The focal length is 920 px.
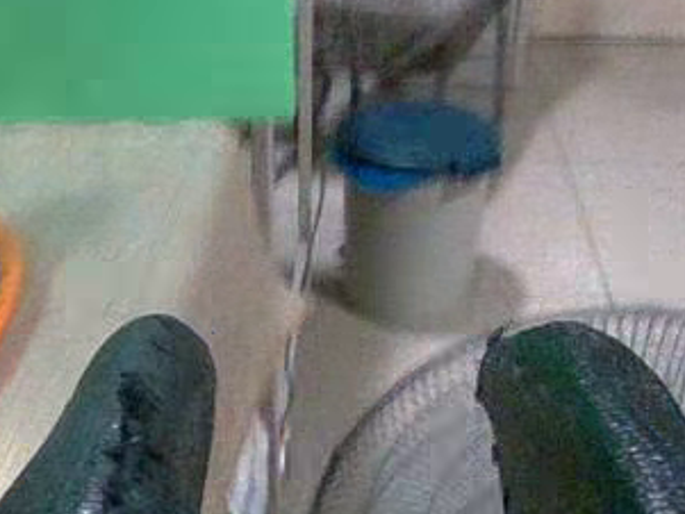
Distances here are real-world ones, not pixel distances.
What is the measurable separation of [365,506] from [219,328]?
12.50 inches

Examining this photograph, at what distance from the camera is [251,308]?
422mm

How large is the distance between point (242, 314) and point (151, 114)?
0.360ft

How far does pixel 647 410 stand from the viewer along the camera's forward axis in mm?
77

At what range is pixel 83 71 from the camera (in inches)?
16.90

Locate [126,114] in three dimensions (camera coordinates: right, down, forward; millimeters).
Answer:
(-103, -67, 439)

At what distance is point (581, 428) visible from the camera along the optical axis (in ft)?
0.250

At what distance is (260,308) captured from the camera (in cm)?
43.5

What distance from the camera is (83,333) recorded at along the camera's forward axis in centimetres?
29.8

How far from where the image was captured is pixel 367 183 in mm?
1253

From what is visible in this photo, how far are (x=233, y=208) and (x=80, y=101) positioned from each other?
98 millimetres

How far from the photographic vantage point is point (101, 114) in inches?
17.32

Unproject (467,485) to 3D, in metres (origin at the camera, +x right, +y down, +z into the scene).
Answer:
(0.087, 0.161, 0.650)

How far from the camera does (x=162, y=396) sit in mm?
85

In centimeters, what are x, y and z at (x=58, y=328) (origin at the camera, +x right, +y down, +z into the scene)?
(-9.4, 2.4, 30.0)

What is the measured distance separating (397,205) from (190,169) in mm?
869
